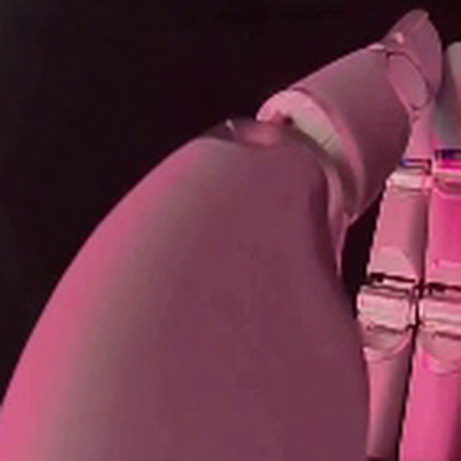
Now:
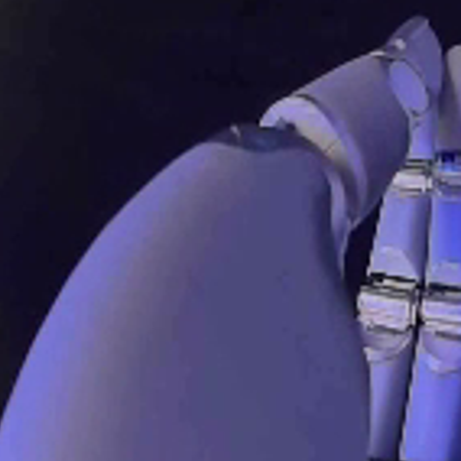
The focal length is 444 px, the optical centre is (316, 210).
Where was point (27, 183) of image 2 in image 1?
[51, 137]
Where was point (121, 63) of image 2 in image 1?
[140, 10]
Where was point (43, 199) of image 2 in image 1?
[68, 151]
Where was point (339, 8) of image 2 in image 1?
out of view
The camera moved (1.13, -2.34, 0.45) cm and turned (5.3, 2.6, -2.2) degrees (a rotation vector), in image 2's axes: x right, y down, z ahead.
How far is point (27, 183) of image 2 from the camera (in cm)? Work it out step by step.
In image 1: (51, 137)
Lens distortion: too large to triangulate
Estimated depth ≈ 82.6 cm
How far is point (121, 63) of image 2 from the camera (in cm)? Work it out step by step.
In image 1: (140, 10)
Lens distortion: too large to triangulate
Estimated depth ≈ 84.9 cm
